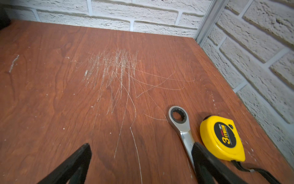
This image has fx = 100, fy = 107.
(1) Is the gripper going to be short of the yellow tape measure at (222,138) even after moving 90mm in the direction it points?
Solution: No.
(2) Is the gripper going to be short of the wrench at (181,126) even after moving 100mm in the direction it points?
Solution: No.
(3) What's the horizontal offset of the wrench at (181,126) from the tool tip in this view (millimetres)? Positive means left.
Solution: -63
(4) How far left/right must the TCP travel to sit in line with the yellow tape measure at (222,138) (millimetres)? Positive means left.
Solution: -119
